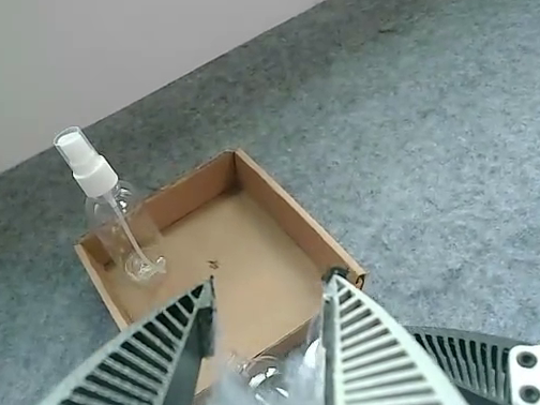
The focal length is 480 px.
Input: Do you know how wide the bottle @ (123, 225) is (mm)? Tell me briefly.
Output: The real-world width of the bottle @ (123, 225) is close to 36 mm.
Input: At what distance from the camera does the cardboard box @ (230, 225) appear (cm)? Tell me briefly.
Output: The z-distance from the camera to the cardboard box @ (230, 225) is 40.5 cm.
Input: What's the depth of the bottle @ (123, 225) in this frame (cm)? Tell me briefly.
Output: The bottle @ (123, 225) is at a depth of 33.0 cm.
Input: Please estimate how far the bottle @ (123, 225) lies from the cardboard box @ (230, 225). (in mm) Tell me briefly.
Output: Measured in 3D, the distance from the bottle @ (123, 225) to the cardboard box @ (230, 225) is 105 mm.
